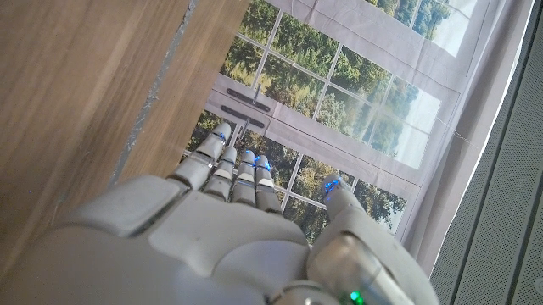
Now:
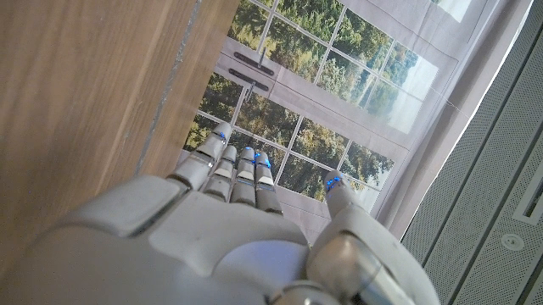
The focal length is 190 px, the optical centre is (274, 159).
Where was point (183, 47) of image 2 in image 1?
[160, 82]
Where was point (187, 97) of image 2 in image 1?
[170, 136]
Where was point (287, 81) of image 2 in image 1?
[284, 117]
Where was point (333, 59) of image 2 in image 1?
[331, 94]
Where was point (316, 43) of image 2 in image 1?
[314, 79]
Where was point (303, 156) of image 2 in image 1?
[304, 198]
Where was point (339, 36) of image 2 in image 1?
[337, 72]
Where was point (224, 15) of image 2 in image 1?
[215, 52]
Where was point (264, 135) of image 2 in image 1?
hidden
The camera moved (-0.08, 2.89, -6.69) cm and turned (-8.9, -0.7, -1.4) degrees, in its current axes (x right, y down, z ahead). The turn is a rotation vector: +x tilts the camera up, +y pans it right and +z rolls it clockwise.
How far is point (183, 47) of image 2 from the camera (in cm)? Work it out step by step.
Match in image 1: (160, 82)
Lens distortion: small, but non-square pixels can throw off triangulation
Estimated depth ≈ 30.3 cm
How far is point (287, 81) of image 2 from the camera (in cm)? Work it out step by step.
Match in image 1: (284, 117)
Lens distortion: small, but non-square pixels can throw off triangulation
Estimated depth ≈ 59.2 cm
